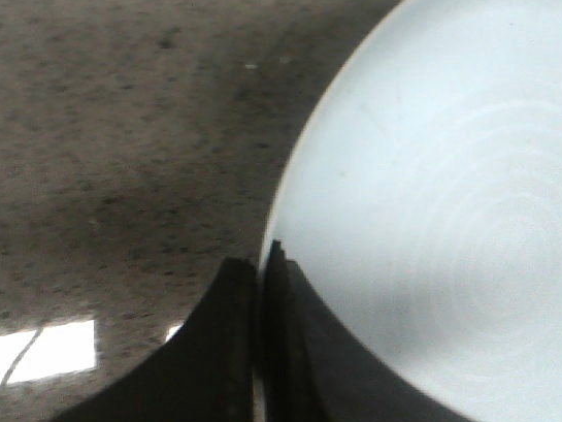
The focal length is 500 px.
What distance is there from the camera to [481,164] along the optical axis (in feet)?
0.516

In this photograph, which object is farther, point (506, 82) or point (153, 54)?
point (153, 54)

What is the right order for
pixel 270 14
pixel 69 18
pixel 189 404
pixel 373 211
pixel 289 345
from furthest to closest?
pixel 270 14 → pixel 69 18 → pixel 373 211 → pixel 289 345 → pixel 189 404

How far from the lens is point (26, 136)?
7.80 inches

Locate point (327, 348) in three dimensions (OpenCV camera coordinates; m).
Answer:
(0.007, 0.022, 0.082)

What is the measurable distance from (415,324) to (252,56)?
13.1 cm

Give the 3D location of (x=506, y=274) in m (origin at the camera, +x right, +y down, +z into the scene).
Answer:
(0.072, 0.020, 0.167)

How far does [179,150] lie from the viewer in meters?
0.213

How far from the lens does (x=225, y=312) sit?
3.68 inches

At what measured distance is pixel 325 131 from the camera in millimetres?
138

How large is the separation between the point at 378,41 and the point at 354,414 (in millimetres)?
103

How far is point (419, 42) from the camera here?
5.54 inches

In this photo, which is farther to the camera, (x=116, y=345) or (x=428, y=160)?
(x=116, y=345)

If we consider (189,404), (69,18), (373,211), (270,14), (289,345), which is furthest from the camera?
(270,14)

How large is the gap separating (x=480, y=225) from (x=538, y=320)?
41 mm

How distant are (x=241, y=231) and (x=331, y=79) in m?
0.080

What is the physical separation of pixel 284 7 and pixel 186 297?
0.441 ft

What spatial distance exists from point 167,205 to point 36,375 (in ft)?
0.269

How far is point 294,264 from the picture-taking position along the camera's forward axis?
119mm

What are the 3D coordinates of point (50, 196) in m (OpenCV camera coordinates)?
(-0.092, -0.006, 0.200)

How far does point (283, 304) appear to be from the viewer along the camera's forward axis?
0.316 feet

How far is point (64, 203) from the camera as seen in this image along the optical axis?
202 mm
